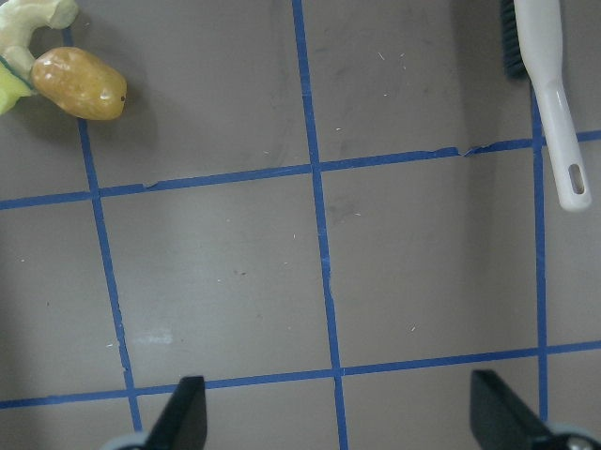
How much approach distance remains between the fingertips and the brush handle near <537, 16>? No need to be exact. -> 0.26 meters
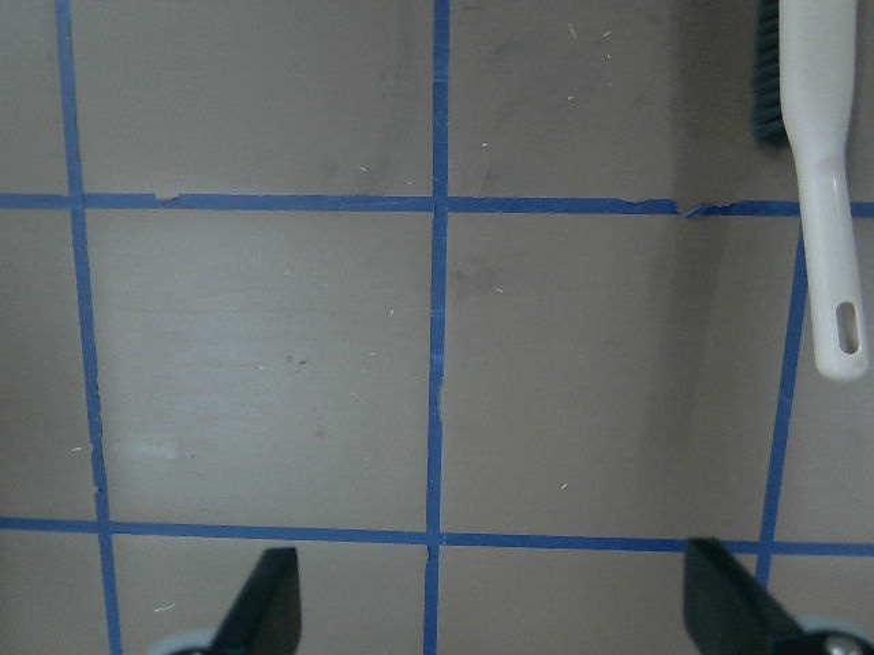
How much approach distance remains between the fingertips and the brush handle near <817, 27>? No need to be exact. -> 0.20 meters
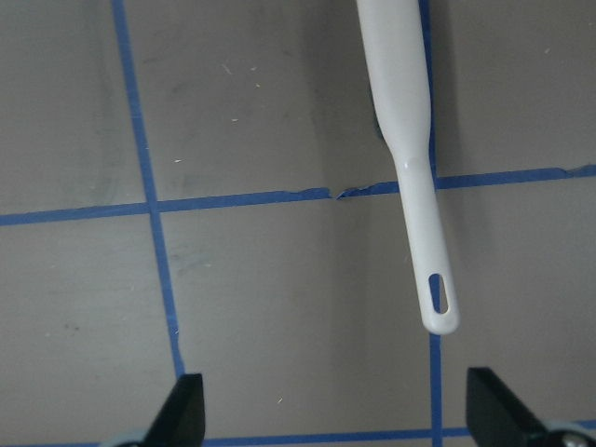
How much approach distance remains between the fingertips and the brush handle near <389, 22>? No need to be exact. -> 0.14 meters
